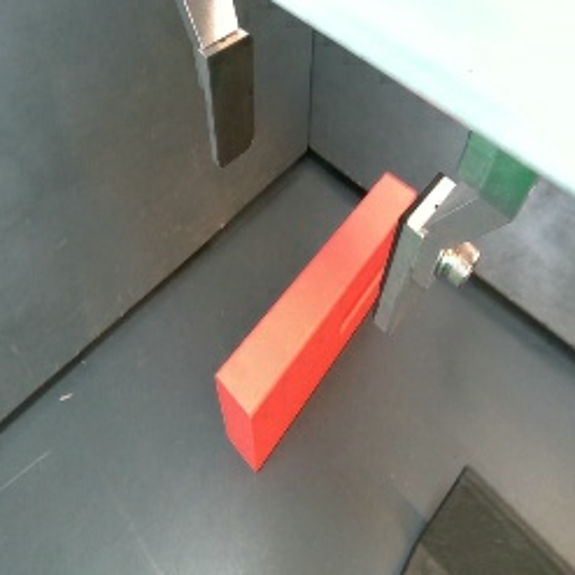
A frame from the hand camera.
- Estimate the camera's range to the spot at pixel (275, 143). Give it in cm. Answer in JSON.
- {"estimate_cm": 31.6}
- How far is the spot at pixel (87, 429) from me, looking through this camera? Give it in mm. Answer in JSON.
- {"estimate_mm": 219}
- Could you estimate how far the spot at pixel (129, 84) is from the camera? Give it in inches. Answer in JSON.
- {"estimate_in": 9.7}
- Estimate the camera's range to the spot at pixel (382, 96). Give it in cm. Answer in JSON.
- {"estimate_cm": 30.7}
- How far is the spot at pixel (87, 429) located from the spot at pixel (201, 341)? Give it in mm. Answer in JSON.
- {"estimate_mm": 80}
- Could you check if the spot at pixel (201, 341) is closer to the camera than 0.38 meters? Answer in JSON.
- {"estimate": true}
